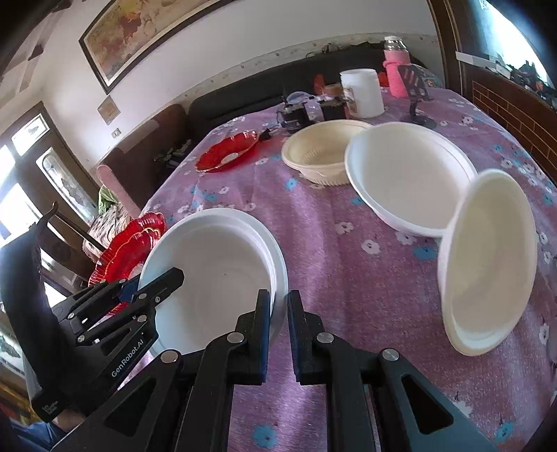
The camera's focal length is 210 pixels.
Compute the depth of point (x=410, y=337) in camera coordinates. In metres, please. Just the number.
0.133
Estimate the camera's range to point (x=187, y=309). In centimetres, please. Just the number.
17.0
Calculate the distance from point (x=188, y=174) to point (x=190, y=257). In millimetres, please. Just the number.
387
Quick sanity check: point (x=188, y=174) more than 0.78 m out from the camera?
no
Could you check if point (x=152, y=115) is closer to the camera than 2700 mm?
yes
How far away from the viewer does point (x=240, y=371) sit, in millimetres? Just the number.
64
